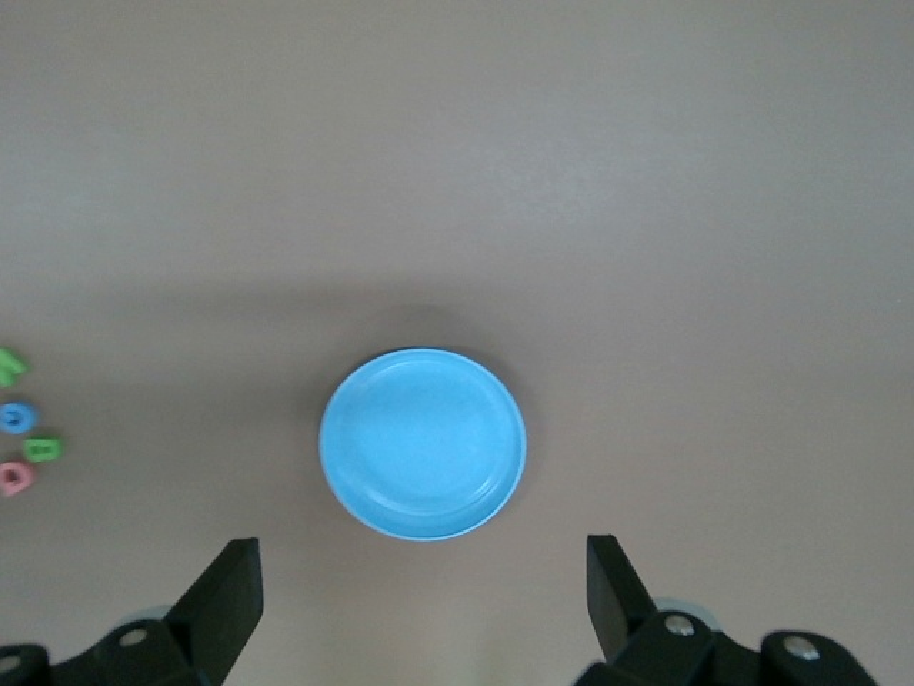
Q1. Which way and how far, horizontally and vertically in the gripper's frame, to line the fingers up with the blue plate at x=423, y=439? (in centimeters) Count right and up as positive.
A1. [-2.2, -7.9]

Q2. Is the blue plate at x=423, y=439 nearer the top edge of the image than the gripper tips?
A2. yes

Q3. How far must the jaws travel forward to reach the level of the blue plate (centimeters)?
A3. 38.3

